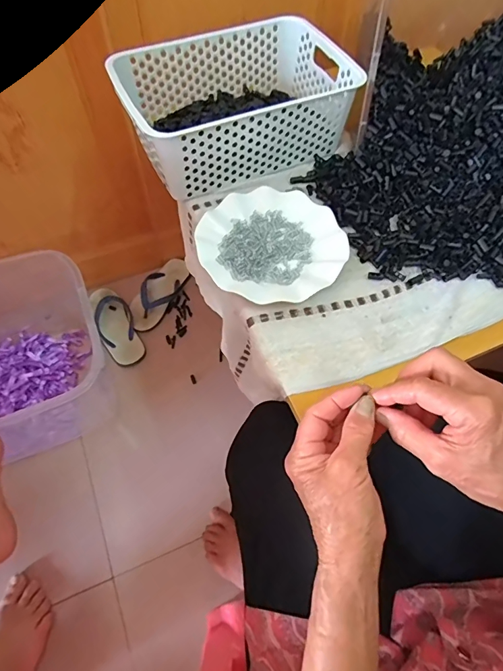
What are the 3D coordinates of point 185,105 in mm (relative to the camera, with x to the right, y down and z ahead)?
(-103, -361, 645)

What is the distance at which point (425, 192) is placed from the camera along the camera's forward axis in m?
0.554

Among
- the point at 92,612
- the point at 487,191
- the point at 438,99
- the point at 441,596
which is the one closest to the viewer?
the point at 441,596

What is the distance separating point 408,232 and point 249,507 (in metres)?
0.401

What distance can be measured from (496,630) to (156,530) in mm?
644

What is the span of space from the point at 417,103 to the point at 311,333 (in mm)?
363

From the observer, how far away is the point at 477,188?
0.538 meters

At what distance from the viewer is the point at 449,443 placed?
0.293m

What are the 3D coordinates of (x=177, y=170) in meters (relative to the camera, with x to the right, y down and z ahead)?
(-0.095, -0.213, 0.530)

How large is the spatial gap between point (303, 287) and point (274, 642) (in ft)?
1.205

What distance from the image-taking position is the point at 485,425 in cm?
27.3

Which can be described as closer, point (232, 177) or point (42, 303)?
point (232, 177)

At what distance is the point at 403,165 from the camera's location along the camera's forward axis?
0.551 metres

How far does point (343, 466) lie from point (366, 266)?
0.300m

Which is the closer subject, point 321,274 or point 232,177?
point 321,274

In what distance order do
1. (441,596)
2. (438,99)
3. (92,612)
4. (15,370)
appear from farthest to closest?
(15,370) > (92,612) > (438,99) > (441,596)

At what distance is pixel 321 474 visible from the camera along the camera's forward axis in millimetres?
310

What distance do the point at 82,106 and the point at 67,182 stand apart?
168 millimetres

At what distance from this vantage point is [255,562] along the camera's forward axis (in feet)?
1.482

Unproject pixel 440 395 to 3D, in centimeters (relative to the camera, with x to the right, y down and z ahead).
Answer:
(13.6, 4.3, 29.3)

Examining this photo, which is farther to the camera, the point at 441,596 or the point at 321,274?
the point at 321,274

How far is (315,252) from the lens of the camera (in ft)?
1.712

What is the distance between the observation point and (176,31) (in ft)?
2.391
